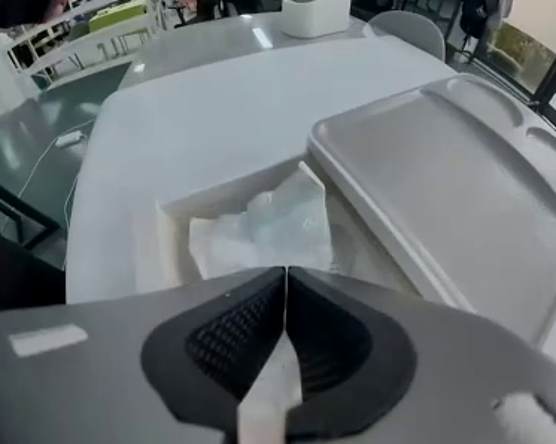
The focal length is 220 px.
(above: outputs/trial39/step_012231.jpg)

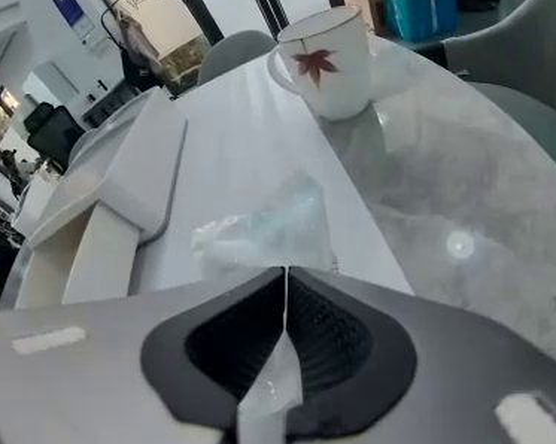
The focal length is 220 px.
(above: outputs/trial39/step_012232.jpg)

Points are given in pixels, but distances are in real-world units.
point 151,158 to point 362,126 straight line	23.4 centimeters
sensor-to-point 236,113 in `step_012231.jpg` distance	26.4 centimeters
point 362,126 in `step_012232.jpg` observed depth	17.8 centimeters
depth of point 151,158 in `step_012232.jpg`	23.6 centimeters
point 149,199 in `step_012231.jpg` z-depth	21.3 centimeters
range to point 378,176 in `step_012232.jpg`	15.2 centimeters
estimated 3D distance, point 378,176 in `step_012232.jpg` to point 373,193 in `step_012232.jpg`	1.4 centimeters
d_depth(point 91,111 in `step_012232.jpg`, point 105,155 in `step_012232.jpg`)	180.7 centimeters
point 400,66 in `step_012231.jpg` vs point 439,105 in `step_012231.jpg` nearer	Point 439,105 in `step_012231.jpg`
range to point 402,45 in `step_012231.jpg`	36.5 centimeters
